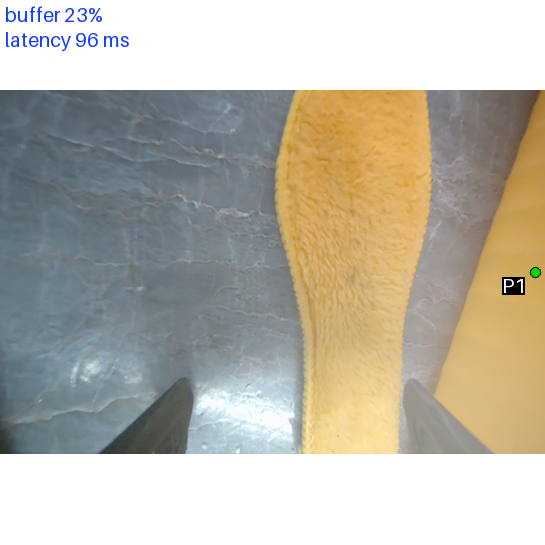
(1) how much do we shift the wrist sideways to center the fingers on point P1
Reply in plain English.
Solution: For point P1: 10.4 centimeters right.
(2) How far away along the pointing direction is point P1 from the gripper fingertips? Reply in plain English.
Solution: 2.7 centimeters forward.
